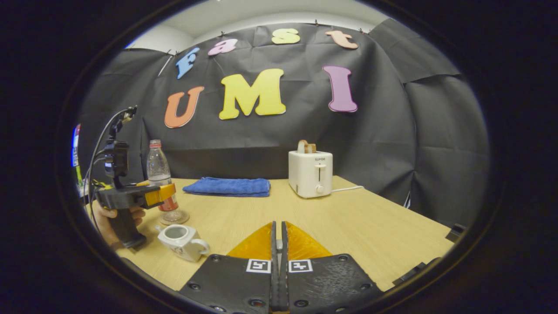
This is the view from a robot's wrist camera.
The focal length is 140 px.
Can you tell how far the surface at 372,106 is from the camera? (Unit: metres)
0.557 metres
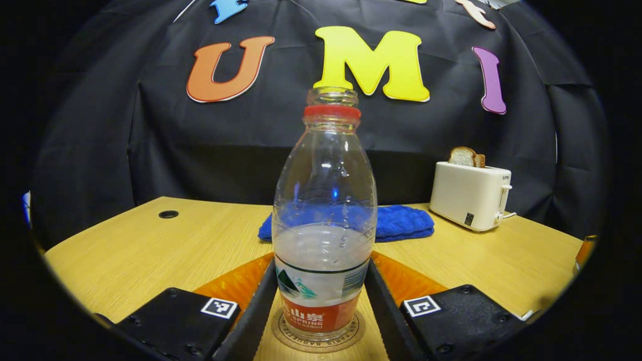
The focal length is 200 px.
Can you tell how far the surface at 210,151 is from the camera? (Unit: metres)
0.469 metres
